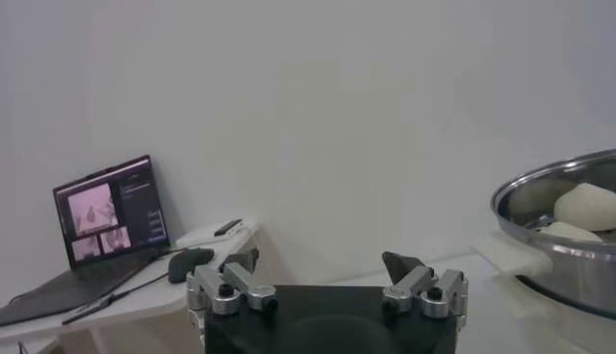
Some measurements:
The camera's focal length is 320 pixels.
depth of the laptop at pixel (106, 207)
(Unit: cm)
86.4
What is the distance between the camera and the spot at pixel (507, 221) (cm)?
35.8
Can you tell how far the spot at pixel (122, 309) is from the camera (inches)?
20.7
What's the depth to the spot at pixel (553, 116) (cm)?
62.9
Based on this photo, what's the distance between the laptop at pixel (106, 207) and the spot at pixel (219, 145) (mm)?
376
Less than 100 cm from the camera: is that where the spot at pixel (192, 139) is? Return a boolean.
true
